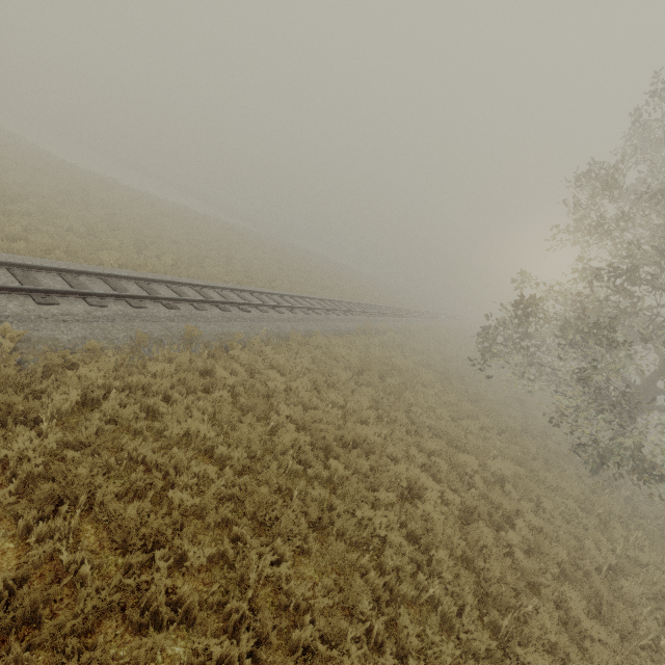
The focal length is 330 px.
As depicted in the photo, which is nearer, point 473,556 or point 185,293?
point 473,556

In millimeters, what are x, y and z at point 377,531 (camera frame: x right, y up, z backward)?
(832, -3661, -6117)

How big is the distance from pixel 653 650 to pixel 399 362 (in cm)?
1149

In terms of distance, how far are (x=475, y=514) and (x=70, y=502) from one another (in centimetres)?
803

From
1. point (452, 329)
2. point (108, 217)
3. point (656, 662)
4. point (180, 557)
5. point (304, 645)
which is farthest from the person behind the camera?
point (452, 329)

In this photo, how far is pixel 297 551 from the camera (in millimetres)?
5590

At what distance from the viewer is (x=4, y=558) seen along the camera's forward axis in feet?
12.8

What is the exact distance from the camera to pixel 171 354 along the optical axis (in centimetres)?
890

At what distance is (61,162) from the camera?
30.0 m

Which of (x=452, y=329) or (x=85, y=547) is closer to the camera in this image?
(x=85, y=547)

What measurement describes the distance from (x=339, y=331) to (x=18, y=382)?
12979 millimetres

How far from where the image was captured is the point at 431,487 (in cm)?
820

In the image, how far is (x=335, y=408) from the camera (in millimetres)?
9844

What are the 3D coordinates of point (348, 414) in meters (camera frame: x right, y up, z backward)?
(0.49, -2.50, -10.20)

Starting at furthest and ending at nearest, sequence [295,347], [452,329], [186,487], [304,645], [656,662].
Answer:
[452,329], [295,347], [656,662], [186,487], [304,645]

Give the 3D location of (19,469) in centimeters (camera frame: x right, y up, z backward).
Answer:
(-434, -189, -461)

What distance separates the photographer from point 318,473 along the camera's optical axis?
7.25 meters

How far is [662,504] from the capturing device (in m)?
13.7

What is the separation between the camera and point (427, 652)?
15.0 feet

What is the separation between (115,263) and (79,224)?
12.1ft

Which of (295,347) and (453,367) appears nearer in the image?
(295,347)

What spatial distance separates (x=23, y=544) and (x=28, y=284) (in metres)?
6.69

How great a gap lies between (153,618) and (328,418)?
5.85 metres
